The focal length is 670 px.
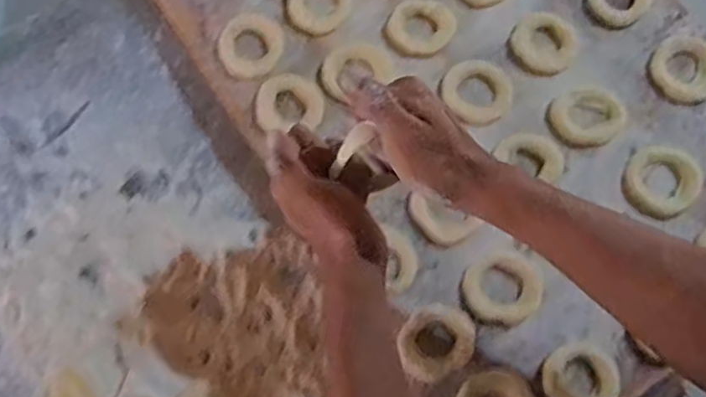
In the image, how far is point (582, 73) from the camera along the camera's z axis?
0.610 metres

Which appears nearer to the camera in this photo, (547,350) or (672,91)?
(547,350)

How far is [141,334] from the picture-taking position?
0.573m

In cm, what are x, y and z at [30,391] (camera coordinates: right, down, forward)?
(-26.6, 15.9, 56.6)

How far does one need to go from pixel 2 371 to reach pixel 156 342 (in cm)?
13.0

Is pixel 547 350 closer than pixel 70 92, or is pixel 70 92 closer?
pixel 547 350

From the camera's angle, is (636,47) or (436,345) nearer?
(436,345)

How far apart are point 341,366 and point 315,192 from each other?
0.384 ft

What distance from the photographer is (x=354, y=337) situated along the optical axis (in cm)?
45.5

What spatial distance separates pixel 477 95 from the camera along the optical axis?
1.994 feet

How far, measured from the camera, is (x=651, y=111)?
1.980ft

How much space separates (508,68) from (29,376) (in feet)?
1.620

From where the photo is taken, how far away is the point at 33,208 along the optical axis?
0.616 m

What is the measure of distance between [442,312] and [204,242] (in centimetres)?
21.9

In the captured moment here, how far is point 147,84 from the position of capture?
657mm

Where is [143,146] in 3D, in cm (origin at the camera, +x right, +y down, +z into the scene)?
(-19.7, -4.9, 63.7)

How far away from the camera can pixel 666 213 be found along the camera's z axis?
576 millimetres

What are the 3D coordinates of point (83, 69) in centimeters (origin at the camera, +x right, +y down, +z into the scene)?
(-26.2, -12.6, 65.9)

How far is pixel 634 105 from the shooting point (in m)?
0.604

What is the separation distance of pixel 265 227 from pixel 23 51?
0.301 m

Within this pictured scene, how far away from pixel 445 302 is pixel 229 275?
0.190 meters
